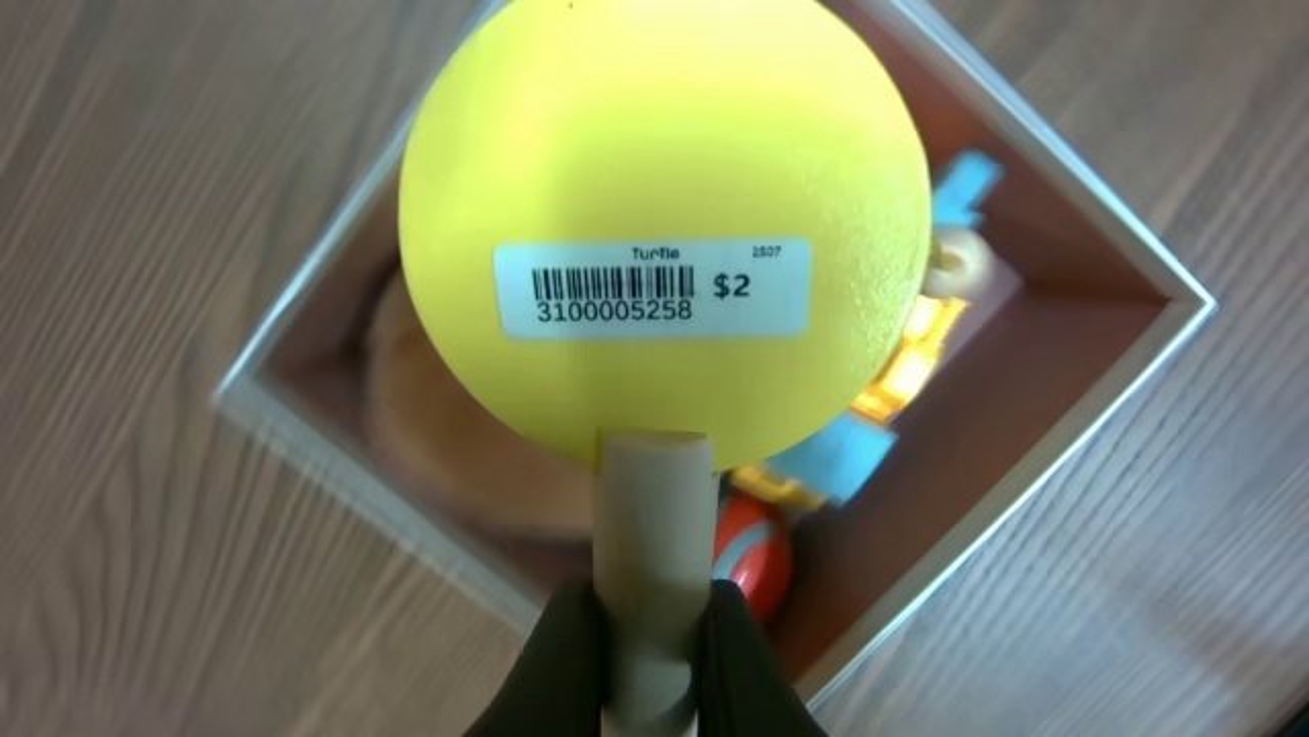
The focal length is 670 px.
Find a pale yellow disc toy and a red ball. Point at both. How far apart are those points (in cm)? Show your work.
Pale yellow disc toy: pixel (665, 191), depth ≈ 7.0 cm
Red ball: pixel (751, 541), depth ≈ 23.3 cm
Offset in the image plane ≈ 8.5 cm
Depth offset = 23.3 - 7.0 = 16.3 cm
Straight-line distance = sqrt(offset in the image plane^2 + depth offset^2) = sqrt(8.5^2 + 16.3^2) = 18.4 cm
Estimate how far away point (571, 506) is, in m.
0.196
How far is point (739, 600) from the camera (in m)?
0.084
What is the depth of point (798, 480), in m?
0.204
